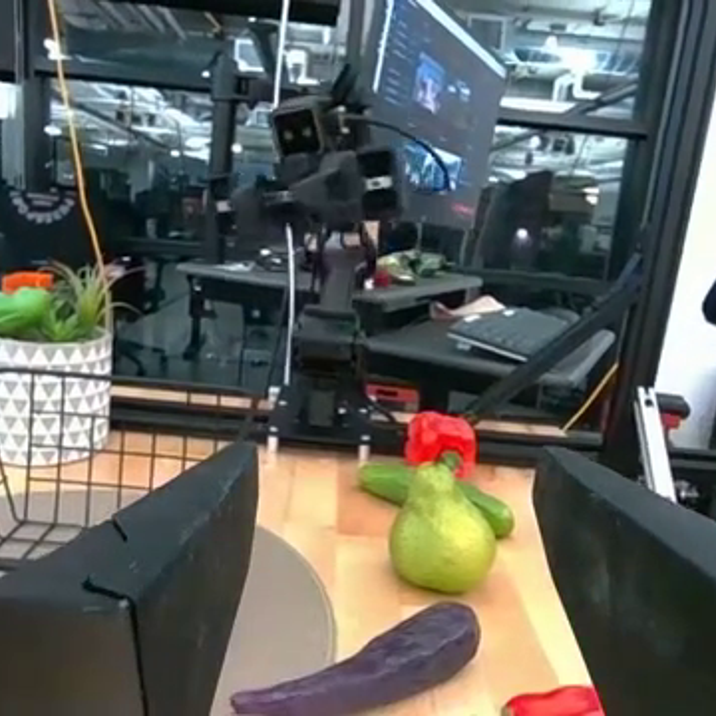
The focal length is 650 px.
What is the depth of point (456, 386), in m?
1.038
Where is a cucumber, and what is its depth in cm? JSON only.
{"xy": [382, 478], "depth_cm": 65.1}
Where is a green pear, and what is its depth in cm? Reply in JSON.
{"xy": [440, 536], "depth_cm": 49.1}
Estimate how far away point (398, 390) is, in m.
1.065
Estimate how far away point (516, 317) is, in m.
1.305
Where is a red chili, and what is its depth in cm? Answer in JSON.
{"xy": [440, 434], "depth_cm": 69.5}
